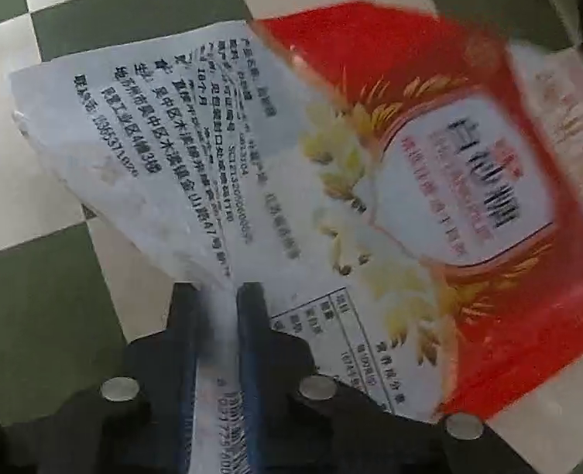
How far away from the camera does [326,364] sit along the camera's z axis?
134mm

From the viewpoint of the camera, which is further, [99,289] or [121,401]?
[99,289]

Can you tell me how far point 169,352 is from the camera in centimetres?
9.5

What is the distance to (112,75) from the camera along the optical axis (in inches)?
4.71

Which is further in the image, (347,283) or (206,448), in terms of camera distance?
(347,283)

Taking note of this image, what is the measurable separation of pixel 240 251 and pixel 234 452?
0.056 m

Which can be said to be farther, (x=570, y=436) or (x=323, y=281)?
(x=570, y=436)

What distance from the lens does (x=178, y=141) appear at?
0.413ft

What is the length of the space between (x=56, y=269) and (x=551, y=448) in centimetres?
22.0

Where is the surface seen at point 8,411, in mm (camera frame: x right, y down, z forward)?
(-95, 66, 137)

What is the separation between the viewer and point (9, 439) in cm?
6.6

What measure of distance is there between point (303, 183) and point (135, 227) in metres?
0.051

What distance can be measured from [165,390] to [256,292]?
4.0cm

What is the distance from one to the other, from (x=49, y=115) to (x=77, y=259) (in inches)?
2.15

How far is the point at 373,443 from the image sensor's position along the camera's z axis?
7.1 centimetres

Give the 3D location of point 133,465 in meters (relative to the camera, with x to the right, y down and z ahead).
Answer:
(-0.024, 0.039, 0.069)

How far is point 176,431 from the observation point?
7.7 cm

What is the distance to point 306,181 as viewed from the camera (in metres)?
0.142

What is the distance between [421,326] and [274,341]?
0.209 feet

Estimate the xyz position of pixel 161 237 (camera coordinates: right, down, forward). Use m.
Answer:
(-0.034, 0.000, 0.122)

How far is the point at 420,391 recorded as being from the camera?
14.3 centimetres

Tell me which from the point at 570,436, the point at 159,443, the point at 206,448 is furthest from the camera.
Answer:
the point at 570,436

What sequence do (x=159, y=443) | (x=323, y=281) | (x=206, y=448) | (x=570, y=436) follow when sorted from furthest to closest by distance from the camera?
(x=570, y=436), (x=323, y=281), (x=206, y=448), (x=159, y=443)
